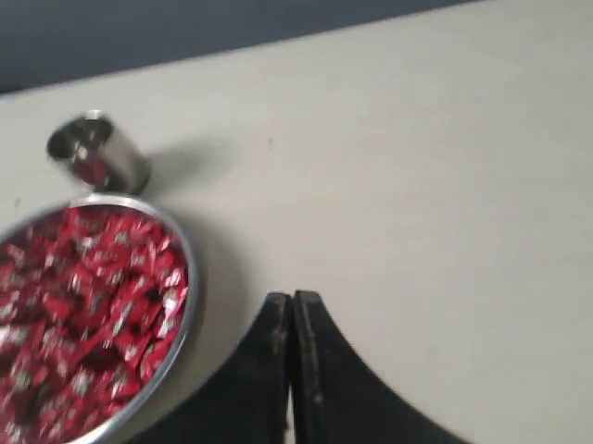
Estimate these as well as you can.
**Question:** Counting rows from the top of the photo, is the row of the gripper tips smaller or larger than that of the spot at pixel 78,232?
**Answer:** Larger.

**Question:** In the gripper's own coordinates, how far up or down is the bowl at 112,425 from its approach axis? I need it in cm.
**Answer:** Down: 16.7 centimeters.

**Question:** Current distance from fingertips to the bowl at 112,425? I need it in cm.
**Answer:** Approximately 24.0 centimeters.

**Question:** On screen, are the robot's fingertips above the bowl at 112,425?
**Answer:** Yes.

